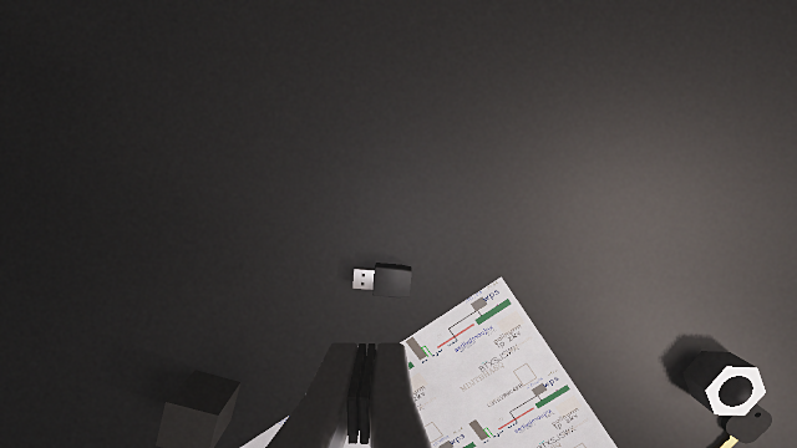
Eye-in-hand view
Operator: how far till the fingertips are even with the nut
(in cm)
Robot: 9.5 centimetres
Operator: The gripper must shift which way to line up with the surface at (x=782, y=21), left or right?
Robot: right
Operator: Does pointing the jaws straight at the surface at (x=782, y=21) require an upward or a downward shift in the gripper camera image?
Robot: up
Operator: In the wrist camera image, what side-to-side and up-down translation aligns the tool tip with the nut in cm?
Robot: right 21.8 centimetres, down 8.0 centimetres
